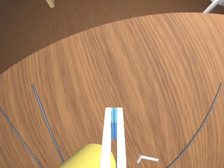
distant one of the surface at (223,65), the hex key at (146,158)	the surface at (223,65)
sensor-to-surface at (166,110) distance	0.160 m
measured depth of the surface at (195,107)	0.160 m
depth of the surface at (97,73)	0.167 m
the surface at (192,96) distance to camera	0.162 m
sensor-to-surface at (207,85) distance	0.164 m
depth of the surface at (72,104)	0.161 m
